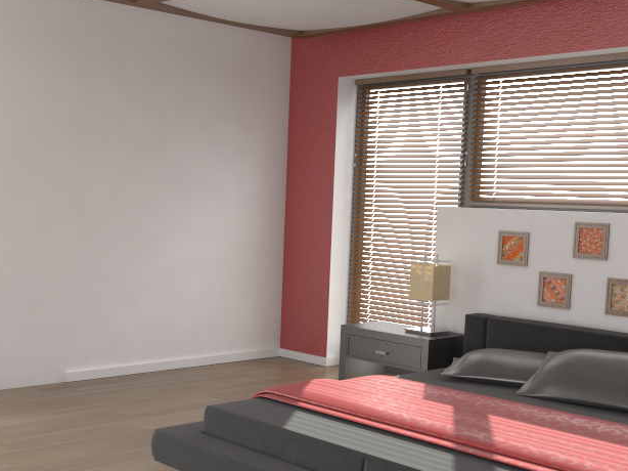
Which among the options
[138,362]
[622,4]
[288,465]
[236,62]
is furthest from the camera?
[236,62]

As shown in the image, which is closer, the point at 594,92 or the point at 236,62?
the point at 594,92

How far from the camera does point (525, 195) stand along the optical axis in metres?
5.76

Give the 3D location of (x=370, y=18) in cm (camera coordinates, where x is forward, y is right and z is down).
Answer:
(577, 35, -134)

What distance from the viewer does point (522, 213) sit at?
17.9 ft

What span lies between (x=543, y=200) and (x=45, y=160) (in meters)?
3.06

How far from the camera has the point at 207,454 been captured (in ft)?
12.0

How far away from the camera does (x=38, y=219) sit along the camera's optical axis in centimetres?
550

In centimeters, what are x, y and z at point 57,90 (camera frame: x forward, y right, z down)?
(556, -159, -90)

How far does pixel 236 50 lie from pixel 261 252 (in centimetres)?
149

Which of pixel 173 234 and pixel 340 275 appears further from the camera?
pixel 340 275

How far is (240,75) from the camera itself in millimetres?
6612

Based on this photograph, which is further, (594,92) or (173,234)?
(173,234)

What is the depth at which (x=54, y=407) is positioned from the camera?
5.00 m

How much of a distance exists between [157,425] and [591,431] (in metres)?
2.20

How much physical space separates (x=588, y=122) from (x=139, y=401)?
122 inches

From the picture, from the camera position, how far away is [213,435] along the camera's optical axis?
152 inches

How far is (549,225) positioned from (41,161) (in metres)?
3.05

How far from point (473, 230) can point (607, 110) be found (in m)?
1.02

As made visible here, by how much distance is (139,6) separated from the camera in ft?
18.3

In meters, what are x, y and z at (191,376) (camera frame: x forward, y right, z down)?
(6.07, -0.83, 0.95)

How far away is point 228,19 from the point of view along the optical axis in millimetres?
5957

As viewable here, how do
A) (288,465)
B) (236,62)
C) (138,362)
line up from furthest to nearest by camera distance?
1. (236,62)
2. (138,362)
3. (288,465)
